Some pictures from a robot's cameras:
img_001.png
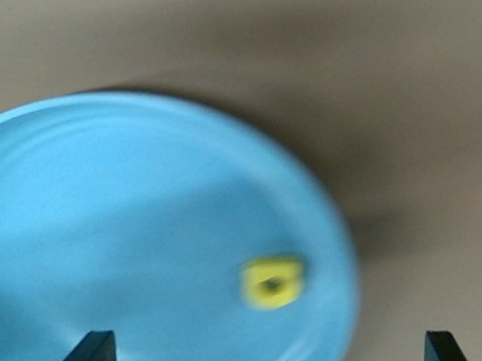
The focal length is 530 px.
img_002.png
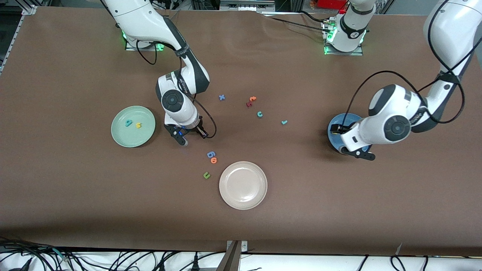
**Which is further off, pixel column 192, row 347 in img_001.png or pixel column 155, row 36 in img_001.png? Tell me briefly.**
Probably pixel column 192, row 347 in img_001.png.

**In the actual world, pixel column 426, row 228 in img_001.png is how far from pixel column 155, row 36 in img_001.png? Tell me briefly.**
Best guess: 0.153 meters.

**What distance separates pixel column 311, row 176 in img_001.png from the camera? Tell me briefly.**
Around 0.238 meters.

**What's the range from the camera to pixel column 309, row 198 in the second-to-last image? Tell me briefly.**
About 0.221 meters.

